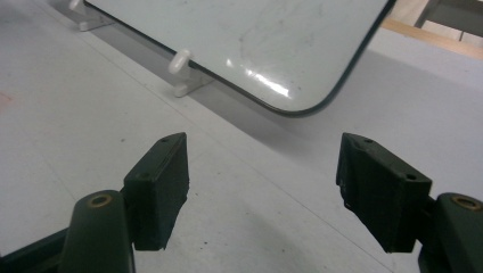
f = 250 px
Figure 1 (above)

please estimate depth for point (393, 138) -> 7.8 inches
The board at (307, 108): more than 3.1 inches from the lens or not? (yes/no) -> yes
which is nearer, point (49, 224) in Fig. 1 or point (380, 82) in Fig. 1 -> point (49, 224) in Fig. 1
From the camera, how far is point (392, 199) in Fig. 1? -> 2.8 inches
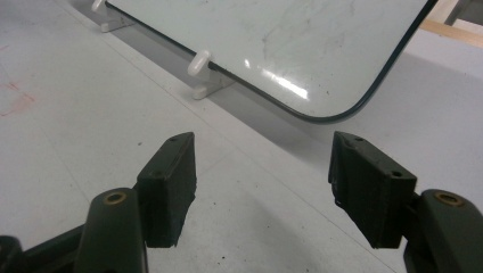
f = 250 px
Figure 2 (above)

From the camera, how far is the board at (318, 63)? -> 6.1 inches
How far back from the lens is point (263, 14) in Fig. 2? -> 7.0 inches
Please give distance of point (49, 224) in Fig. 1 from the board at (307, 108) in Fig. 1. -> 6.6 inches
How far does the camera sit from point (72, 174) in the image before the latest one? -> 6.3 inches
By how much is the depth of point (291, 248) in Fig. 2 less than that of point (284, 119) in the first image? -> 3.0 inches
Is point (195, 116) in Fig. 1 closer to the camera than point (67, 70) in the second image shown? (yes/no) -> yes
